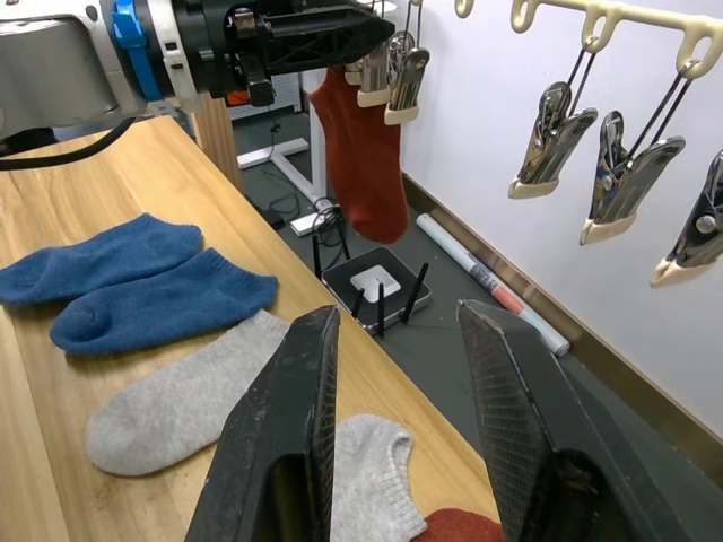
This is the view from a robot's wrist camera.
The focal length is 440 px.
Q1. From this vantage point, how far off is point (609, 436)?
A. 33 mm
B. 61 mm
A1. B.

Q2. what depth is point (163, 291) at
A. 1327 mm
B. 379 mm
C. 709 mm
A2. B.

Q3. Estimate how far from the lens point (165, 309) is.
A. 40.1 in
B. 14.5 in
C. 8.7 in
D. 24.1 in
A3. B.

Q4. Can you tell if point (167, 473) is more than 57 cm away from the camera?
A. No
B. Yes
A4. A.

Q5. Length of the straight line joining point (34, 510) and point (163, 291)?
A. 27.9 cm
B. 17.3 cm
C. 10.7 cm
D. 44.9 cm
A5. B.

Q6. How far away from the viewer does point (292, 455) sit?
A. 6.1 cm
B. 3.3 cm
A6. A.

